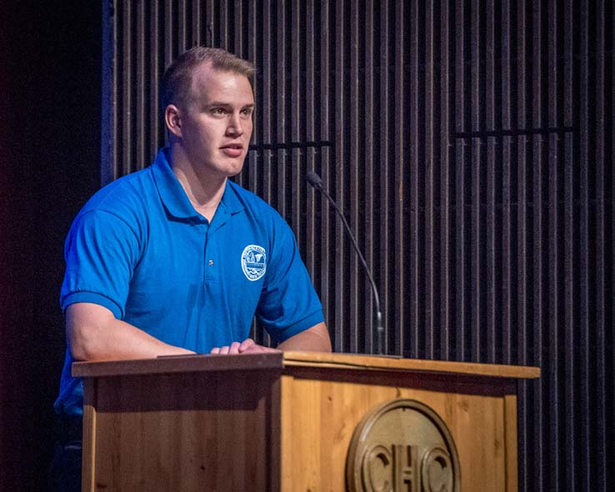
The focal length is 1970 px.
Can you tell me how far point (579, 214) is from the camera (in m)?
7.75

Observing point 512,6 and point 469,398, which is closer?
point 469,398

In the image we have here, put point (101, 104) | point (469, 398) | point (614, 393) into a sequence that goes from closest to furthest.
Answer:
point (469, 398)
point (614, 393)
point (101, 104)

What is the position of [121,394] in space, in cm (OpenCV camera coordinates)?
(-46, 36, 482)

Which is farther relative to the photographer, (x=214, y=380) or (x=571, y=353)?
(x=571, y=353)

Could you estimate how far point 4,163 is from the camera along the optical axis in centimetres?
808

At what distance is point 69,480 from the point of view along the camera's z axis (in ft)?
20.8

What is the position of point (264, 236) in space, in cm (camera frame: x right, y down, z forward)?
(-16, -3, 712)

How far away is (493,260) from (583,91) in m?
0.76

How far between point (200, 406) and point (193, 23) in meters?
4.42

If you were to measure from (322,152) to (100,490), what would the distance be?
3.71 m

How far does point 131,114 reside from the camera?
8742mm

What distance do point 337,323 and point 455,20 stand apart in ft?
4.43

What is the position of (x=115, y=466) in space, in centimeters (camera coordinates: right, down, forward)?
(-47, 54, 479)

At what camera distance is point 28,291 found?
841cm

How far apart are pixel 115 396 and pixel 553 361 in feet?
10.6

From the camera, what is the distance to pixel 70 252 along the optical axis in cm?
609

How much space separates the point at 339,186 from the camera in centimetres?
826

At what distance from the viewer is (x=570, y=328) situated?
7676mm

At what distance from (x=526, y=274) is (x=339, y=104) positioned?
1126mm

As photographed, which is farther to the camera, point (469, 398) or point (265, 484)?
point (469, 398)

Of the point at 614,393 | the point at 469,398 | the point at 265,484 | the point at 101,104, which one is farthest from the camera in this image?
the point at 101,104

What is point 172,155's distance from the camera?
22.9 feet
